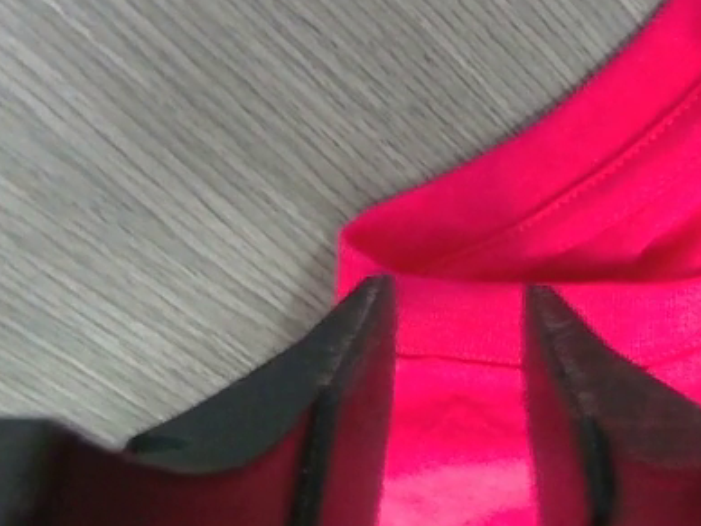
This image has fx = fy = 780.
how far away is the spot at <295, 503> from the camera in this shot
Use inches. around 2.7 inches
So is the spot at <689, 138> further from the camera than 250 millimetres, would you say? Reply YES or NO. NO
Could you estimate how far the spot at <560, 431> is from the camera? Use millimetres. around 88 millimetres
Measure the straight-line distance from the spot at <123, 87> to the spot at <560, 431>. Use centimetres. around 10.6 centimetres
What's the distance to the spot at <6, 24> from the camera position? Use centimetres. around 14.7 centimetres
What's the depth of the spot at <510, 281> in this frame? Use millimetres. around 165 millimetres
